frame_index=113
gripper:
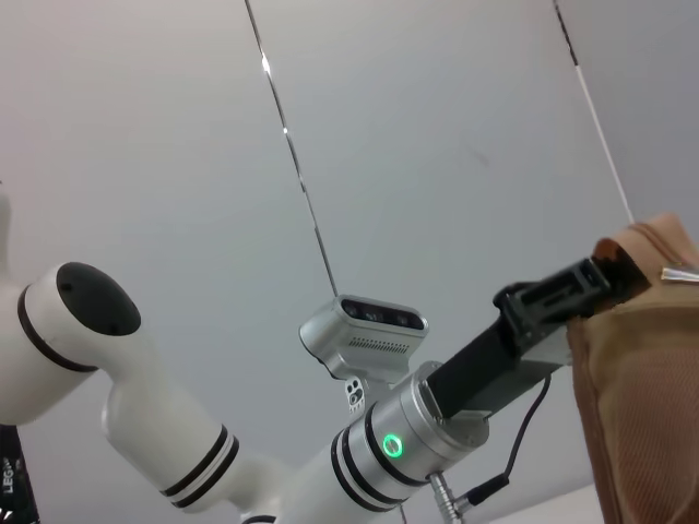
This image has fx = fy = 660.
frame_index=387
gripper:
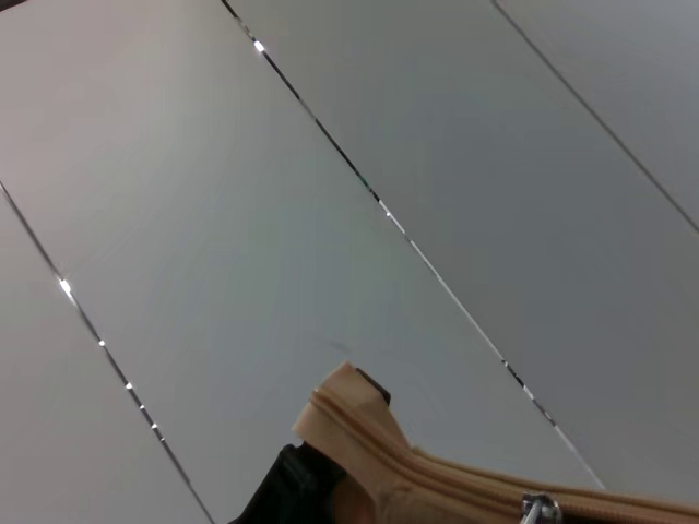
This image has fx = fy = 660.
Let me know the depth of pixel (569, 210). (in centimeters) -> approx. 60.7 centimeters
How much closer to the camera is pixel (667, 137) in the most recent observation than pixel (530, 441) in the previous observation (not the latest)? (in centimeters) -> 33.1 centimeters
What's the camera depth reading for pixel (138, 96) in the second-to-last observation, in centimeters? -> approx. 80.7 centimeters
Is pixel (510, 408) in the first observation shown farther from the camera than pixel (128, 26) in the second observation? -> no
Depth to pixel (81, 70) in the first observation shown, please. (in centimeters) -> approx. 80.4 centimeters
